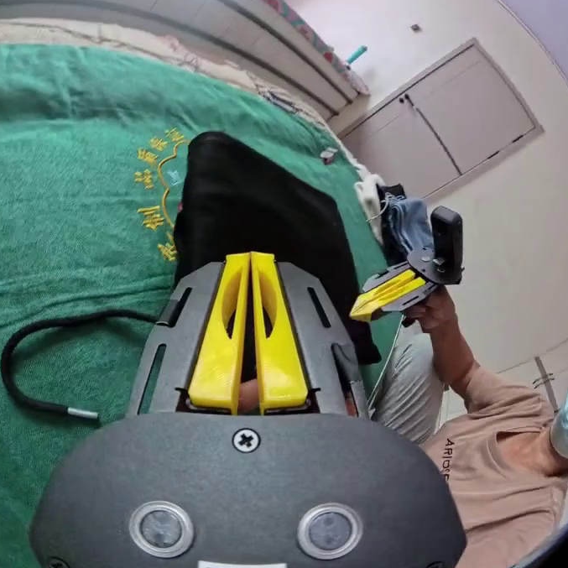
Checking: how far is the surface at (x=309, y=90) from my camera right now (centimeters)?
177.2 cm.

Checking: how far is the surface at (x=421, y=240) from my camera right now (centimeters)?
92.4 cm.

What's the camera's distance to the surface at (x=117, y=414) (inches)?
6.1 in.

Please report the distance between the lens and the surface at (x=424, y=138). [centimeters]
201.7 cm.

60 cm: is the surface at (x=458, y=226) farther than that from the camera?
No.

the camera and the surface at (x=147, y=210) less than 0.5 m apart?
Yes.

